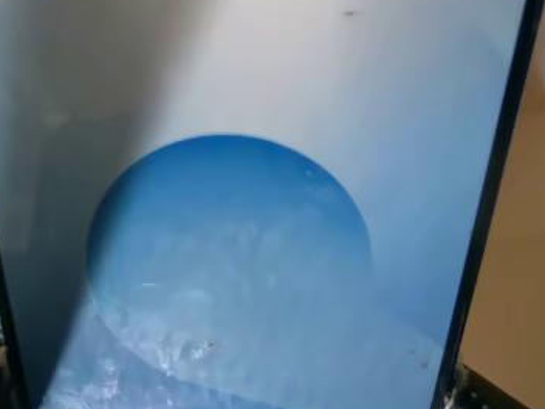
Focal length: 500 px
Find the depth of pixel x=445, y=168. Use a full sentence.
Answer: Pixel x=445, y=168 appears at a camera distance of 7.0 centimetres.
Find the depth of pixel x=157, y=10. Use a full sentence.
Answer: Pixel x=157, y=10 appears at a camera distance of 6.0 centimetres.
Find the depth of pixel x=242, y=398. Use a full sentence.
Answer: Pixel x=242, y=398 appears at a camera distance of 8.4 centimetres.
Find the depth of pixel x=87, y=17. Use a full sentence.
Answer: Pixel x=87, y=17 appears at a camera distance of 6.0 centimetres.
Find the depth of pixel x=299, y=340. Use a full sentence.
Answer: Pixel x=299, y=340 appears at a camera distance of 8.0 centimetres.
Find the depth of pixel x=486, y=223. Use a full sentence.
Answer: Pixel x=486, y=223 appears at a camera distance of 7.4 centimetres.
